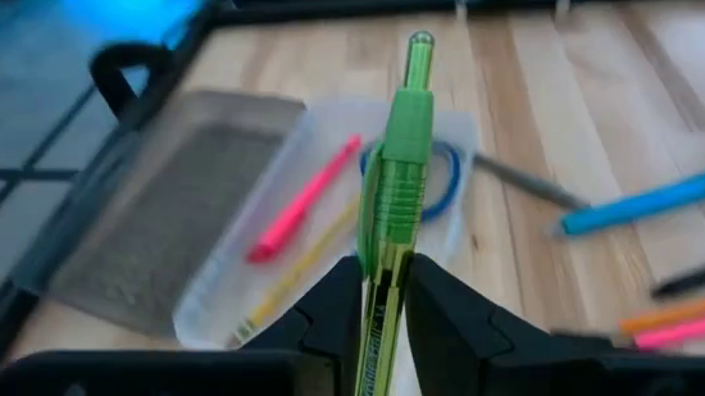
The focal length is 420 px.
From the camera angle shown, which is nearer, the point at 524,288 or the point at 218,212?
the point at 524,288

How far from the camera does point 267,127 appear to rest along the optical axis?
0.371 meters

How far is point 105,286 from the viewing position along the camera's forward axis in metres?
0.280

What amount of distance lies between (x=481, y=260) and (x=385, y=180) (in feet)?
0.632

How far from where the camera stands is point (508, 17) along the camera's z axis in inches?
18.07

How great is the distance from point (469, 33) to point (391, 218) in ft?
1.345

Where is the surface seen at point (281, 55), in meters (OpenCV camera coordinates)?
(-0.079, -0.158, 0.460)

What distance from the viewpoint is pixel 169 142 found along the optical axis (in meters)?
0.372

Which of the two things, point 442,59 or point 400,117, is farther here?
point 442,59

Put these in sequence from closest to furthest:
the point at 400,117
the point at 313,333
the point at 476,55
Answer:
1. the point at 313,333
2. the point at 400,117
3. the point at 476,55

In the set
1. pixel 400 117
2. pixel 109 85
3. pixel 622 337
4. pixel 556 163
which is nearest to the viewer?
pixel 400 117

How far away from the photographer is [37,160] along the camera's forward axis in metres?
1.742

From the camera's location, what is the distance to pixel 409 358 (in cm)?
22.9

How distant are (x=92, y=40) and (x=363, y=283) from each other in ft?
9.873

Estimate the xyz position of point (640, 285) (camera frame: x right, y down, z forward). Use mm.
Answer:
(169, 51, 244)

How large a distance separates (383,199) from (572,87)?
34.5 centimetres

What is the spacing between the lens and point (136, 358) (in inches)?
1.43

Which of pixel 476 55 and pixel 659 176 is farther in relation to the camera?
pixel 476 55

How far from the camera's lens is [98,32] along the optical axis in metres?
2.536

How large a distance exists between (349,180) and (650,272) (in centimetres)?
20.3

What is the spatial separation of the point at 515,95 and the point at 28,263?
1.312 ft

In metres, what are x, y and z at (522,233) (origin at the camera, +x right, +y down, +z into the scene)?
(0.113, 0.024, 0.277)

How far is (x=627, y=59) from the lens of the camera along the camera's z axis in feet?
1.265
